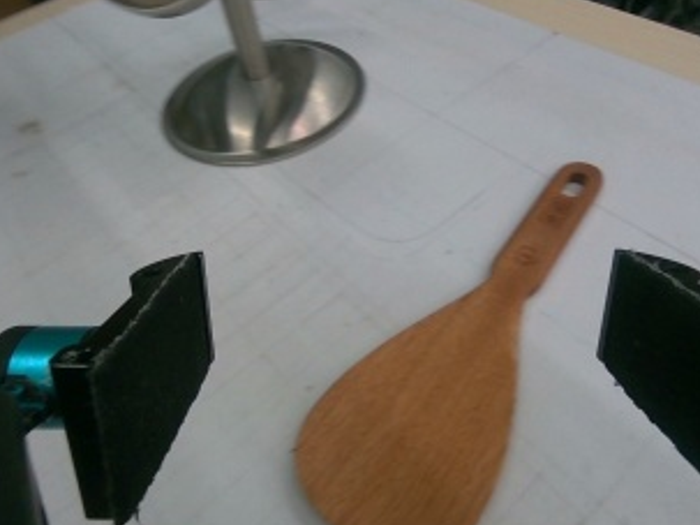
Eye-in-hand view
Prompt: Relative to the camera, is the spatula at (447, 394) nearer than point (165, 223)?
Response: Yes.

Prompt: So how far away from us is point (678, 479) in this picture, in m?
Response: 0.181 metres.

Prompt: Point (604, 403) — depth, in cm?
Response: 20.0 centimetres.

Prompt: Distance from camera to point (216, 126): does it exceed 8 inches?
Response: Yes.

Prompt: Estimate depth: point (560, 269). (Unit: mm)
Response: 241 millimetres.

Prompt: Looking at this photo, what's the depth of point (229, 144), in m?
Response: 0.323 metres.

